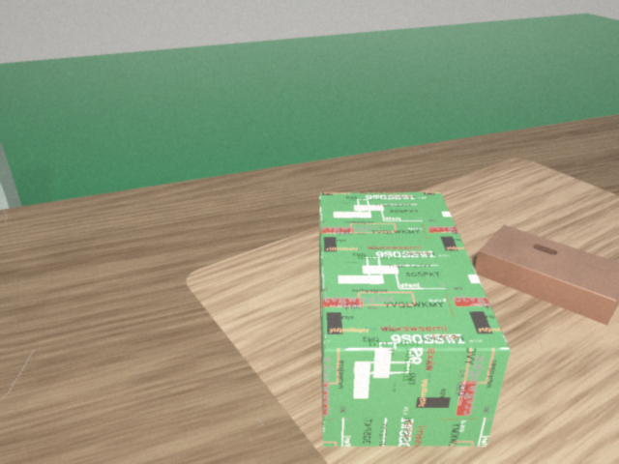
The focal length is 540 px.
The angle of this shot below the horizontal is 31°.
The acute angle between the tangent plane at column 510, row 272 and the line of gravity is 0°.
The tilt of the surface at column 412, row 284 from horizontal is 0°.
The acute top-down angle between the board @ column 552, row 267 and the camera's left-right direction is 39°.
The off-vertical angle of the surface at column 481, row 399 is 0°.
